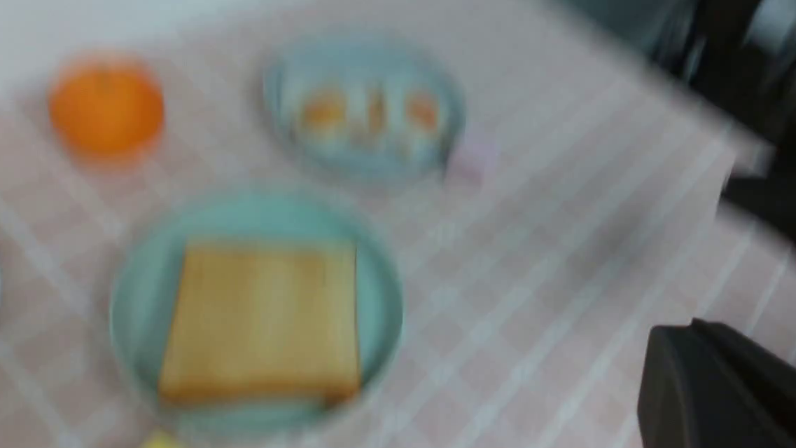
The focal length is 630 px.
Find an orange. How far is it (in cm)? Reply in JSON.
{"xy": [105, 102], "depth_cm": 45.4}
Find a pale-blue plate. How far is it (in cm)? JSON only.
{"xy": [254, 215], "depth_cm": 49.5}
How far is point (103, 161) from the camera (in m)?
0.482
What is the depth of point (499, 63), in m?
0.798
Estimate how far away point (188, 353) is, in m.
0.373
